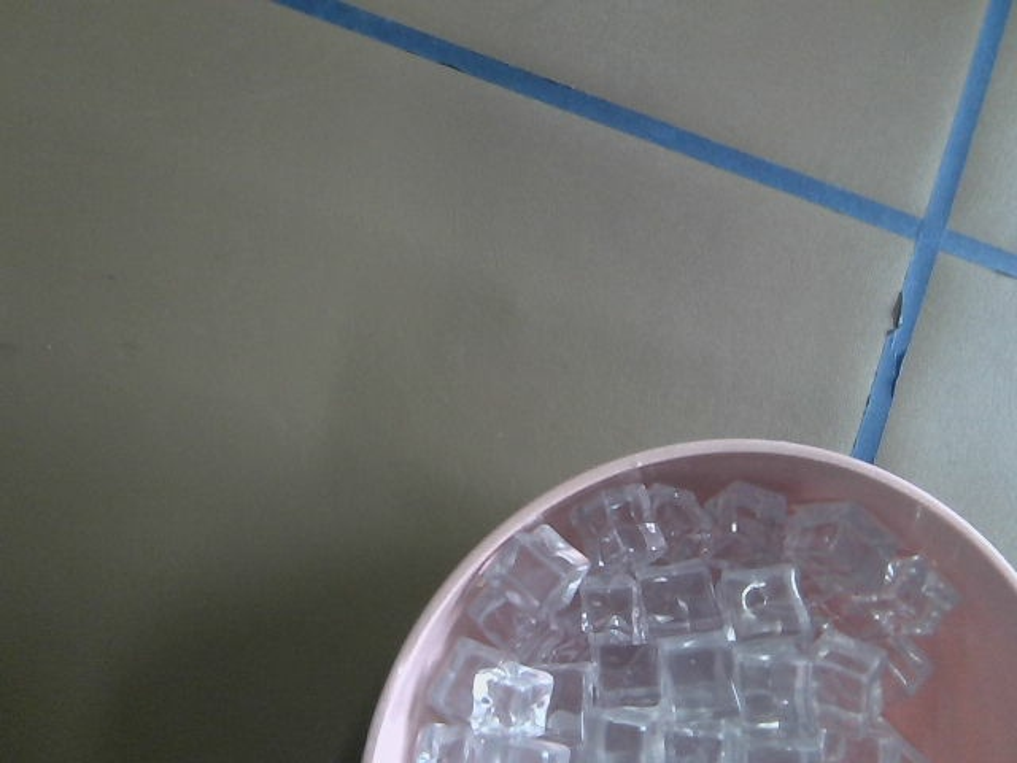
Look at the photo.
[request] For a two-finger grasp, how wide is the ice at (679,600)? I need it in inches.
[reply] 0.9
[request] What distance separates the pinkish bowl at (958,719) from the camera? I need it in inches.
[reply] 9.5
